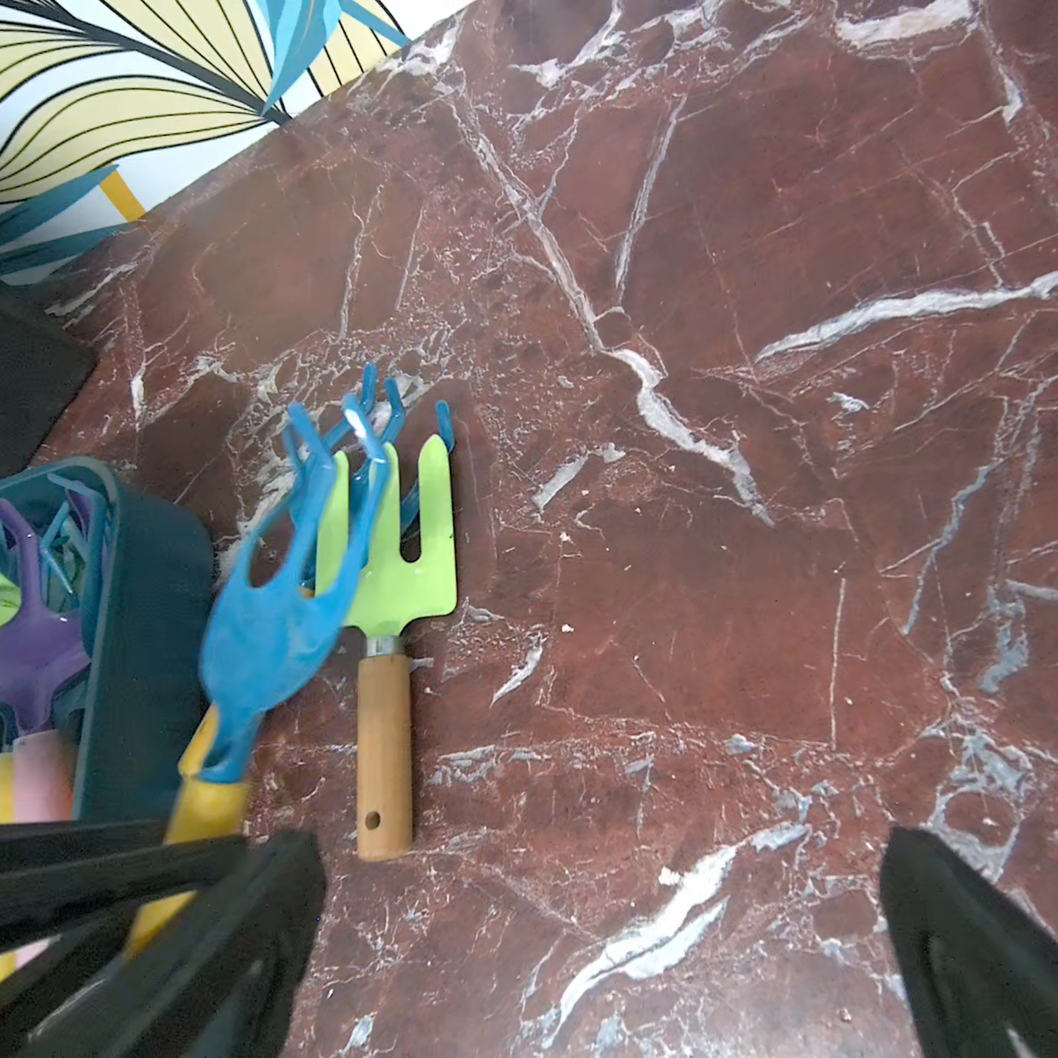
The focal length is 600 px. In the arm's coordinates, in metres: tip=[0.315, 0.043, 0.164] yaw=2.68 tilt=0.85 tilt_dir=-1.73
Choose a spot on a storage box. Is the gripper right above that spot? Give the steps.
Storage box: at (161, 587)
Going straight down, the gripper lands at: (725, 794)
Error right in the picture ~ -0.276 m
Error up in the picture ~ 0.086 m
Picture right, in the arm's axes = (cos(yaw), sin(yaw)) = (cos(2.68), sin(2.68)) = (-0.895, 0.445)
Picture up, in the arm's axes = (-sin(yaw), cos(yaw)) = (-0.445, -0.895)
Move = error right * picture right + error up * picture up = -0.276 * (-0.895, 0.445) + 0.086 * (-0.445, -0.895) = (0.209, -0.200) m
New position = tip + move = (0.315, 0.043) + (0.209, -0.200) = (0.524, -0.157) m
Length of the move = sqrt(0.209**2 + (-0.200)**2) = 0.289 m
Lined up (within 0.02 m)? 0.289 >= 0.02, so no
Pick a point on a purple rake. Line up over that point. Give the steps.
Purple rake: at (12, 631)
Going straight down, the gripper lands at: (725, 794)
Error right in the picture ~ -0.341 m
Error up in the picture ~ 0.064 m
Picture right, in the arm's axes = (cos(yaw), sin(yaw)) = (cos(2.68), sin(2.68)) = (-0.895, 0.445)
Picture up, in the arm's axes = (-sin(yaw), cos(yaw)) = (-0.445, -0.895)
Move = error right * picture right + error up * picture up = -0.341 * (-0.895, 0.445) + 0.064 * (-0.445, -0.895) = (0.277, -0.209) m
New position = tip + move = (0.315, 0.043) + (0.277, -0.209) = (0.592, -0.166) m
Length of the move = sqrt(0.277**2 + (-0.209)**2) = 0.347 m
Lined up before the move (within 0.02 m)? 0.347 >= 0.02, so no
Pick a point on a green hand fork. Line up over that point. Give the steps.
Green hand fork: at (406, 567)
Going straight down, the gripper lands at: (725, 794)
Error right in the picture ~ -0.148 m
Error up in the picture ~ 0.094 m
Picture right, in the arm's axes = (cos(yaw), sin(yaw)) = (cos(2.68), sin(2.68)) = (-0.895, 0.445)
Picture up, in the arm's axes = (-sin(yaw), cos(yaw)) = (-0.445, -0.895)
Move = error right * picture right + error up * picture up = -0.148 * (-0.895, 0.445) + 0.094 * (-0.445, -0.895) = (0.091, -0.150) m
New position = tip + move = (0.315, 0.043) + (0.091, -0.150) = (0.406, -0.107) m
Length of the move = sqrt(0.091**2 + (-0.150)**2) = 0.175 m
Lined up before the move (within 0.02 m)? 0.175 >= 0.02, so no
